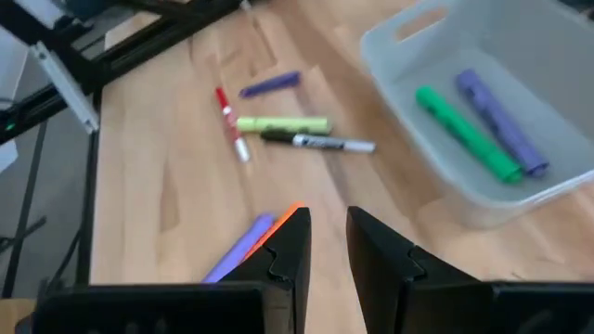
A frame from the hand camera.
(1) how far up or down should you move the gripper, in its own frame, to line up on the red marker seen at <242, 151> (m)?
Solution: Down by 0.054 meters
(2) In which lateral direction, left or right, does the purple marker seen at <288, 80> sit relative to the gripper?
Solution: Left
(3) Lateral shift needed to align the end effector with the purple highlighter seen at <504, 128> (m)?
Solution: Right by 0.167 meters
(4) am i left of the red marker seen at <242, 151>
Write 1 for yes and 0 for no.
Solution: 0
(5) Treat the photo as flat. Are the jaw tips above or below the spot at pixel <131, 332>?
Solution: Above
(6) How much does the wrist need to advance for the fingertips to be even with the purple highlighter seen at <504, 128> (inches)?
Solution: 6.3 inches
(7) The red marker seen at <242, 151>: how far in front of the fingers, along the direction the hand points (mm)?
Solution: 249 millimeters
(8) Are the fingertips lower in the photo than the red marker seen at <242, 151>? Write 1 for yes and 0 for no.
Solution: 1
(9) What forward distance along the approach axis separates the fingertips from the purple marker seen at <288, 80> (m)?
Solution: 0.311 meters
